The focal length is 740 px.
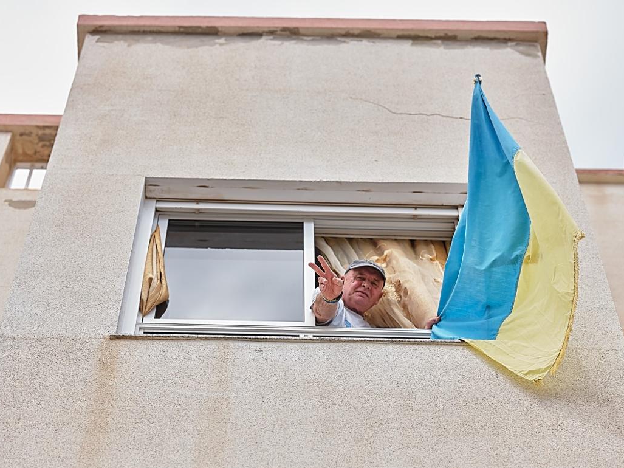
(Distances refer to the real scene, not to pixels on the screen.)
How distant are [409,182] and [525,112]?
50.8 inches

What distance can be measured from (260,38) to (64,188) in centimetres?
230

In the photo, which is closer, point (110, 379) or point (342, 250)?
point (110, 379)

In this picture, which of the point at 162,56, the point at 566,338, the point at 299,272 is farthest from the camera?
the point at 162,56

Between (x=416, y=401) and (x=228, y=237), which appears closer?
(x=416, y=401)

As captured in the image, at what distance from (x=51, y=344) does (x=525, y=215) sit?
283 centimetres

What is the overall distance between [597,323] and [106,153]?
3466 mm

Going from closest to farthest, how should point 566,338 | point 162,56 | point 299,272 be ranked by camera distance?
point 566,338 → point 299,272 → point 162,56

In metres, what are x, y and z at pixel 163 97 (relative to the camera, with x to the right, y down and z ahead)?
(-1.16, -1.07, 5.80)

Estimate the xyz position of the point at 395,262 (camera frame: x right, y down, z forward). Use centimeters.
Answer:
(58, 20, 522)

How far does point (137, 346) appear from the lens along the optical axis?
4.12m

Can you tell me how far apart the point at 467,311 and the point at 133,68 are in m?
3.40

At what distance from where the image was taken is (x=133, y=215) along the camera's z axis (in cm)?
489

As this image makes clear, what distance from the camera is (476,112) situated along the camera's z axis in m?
4.90

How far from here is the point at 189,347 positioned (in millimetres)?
4127

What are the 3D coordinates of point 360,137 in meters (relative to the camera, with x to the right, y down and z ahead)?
(0.36, -0.73, 5.59)

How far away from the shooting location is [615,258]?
6945 mm

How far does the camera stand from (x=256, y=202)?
5.31 metres

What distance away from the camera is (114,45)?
6.26m

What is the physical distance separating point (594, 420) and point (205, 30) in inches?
173

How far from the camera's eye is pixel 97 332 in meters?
4.22

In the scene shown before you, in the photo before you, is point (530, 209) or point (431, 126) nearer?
point (530, 209)

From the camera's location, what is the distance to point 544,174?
5.37m
